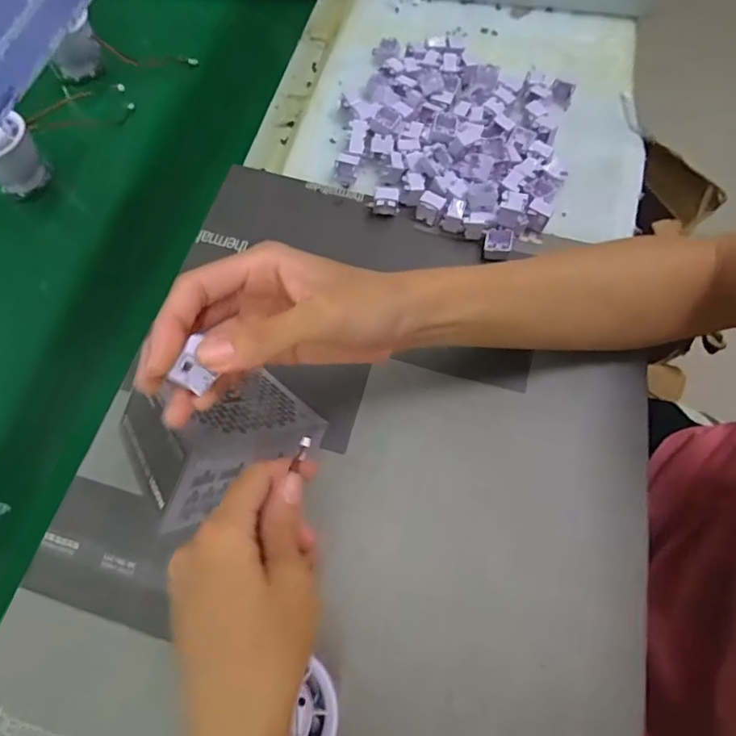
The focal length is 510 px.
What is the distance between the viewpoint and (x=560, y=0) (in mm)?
532

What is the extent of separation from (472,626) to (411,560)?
5.0 cm

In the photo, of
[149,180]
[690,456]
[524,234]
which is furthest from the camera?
[149,180]

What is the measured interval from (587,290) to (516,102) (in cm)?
25.7

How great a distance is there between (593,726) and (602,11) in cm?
62.6

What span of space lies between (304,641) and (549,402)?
23.4 centimetres

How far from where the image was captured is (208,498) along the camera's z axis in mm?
334

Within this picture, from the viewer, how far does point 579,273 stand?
326 millimetres

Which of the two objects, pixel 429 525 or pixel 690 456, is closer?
pixel 429 525

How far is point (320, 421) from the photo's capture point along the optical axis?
1.168 feet

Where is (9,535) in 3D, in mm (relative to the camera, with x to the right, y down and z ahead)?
(-390, 181, 537)

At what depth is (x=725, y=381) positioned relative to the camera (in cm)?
70.6

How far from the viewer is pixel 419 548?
33.6cm

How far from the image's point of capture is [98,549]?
0.316m

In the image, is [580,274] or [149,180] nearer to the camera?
[580,274]

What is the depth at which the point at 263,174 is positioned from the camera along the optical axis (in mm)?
440

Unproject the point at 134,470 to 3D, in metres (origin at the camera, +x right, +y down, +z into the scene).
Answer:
(-0.159, 0.069, 0.339)

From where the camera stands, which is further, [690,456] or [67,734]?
[690,456]

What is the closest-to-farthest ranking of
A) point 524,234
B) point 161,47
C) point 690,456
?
point 524,234 < point 690,456 < point 161,47

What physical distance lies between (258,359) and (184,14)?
55.1cm

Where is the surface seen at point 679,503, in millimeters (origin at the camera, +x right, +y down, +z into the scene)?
(265, 115, 459)

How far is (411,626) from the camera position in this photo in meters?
0.312

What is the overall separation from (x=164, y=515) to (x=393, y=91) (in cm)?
40.9
